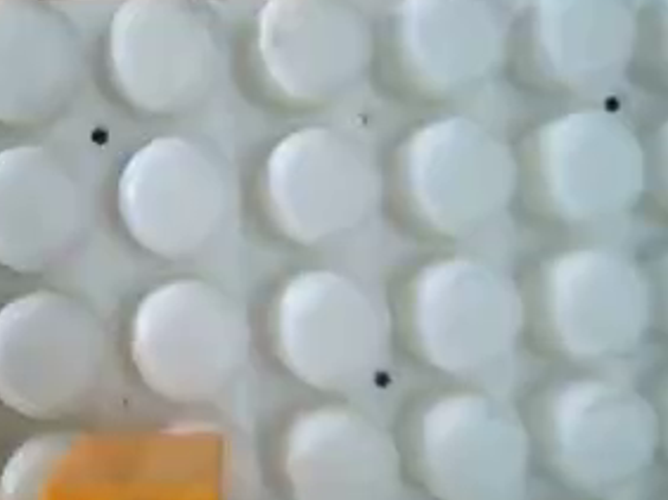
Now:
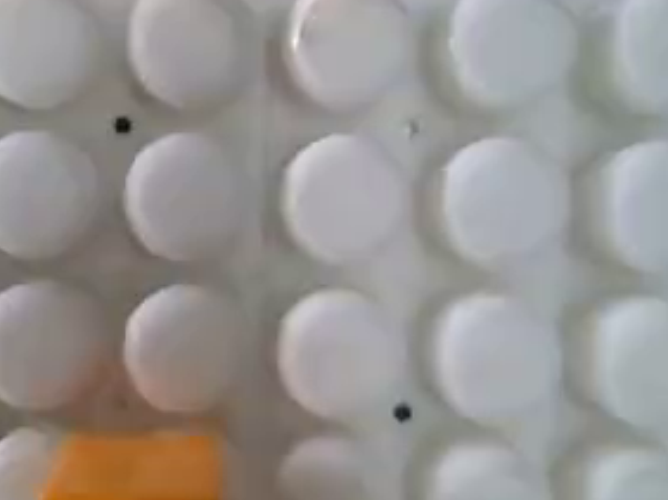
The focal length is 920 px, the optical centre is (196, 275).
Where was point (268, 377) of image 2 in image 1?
[262, 360]
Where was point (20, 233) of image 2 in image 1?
[21, 246]
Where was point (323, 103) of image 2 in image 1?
[294, 99]
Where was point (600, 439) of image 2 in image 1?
[557, 377]
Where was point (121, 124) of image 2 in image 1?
[98, 136]
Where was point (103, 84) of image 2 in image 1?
[82, 98]
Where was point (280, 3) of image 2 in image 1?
[242, 12]
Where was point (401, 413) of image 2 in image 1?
[381, 379]
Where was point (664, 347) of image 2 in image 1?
[603, 290]
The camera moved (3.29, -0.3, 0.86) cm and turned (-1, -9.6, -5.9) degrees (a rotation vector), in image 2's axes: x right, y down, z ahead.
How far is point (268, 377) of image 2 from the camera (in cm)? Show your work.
Match in image 1: (262, 360)
Lens distortion: small
With the camera's turn undone = (262, 360) rotated by (1, 9.6, 5.9) degrees = (411, 360)
Disparity in x = 411 − 268 = 143 px
Pixels from centre = 411 − 196 = 215 px
Depth = (focal length × move right − pixels from centre × move ahead) ÷ disparity = (920 × 3.29 − 215 × 0.86) ÷ 143 = (3026.8 − 184.9) ÷ 143 = 2841.9 ÷ 143 = 19.9 cm
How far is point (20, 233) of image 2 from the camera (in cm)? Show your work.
Match in image 1: (21, 246)
Lens distortion: small
With the camera's turn undone = (21, 246) rotated by (1, 9.6, 5.9) degrees = (182, 221)
Disparity in x = 182 − 20 = 162 px
Pixels from centre = 182 − 196 = -14 px
Depth = (focal length × move right − pixels from centre × move ahead) ÷ disparity = (920 × 3.29 − (-14) × 0.86) ÷ 162 = (3026.8 − (-12.04)) ÷ 162 = 3038.84 ÷ 162 = 18.8 cm
